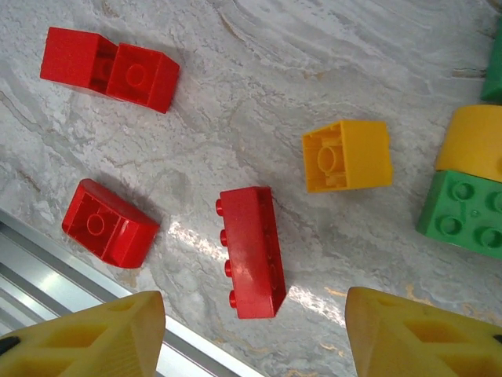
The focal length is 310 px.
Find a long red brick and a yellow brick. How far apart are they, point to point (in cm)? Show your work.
Long red brick: at (251, 250), depth ≈ 14.8 cm
Yellow brick: at (347, 154), depth ≈ 13.7 cm
Gap across the image ≈ 6.2 cm
Depth gap = 14.8 - 13.7 = 1.1 cm
Straight-line distance = √(gap across the image² + depth gap²) = √(6.2² + 1.1²) = 6.3 cm
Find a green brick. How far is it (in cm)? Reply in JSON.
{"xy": [464, 213], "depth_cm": 13.4}
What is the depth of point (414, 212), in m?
0.157
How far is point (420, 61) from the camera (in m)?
0.156
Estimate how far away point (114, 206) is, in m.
0.186
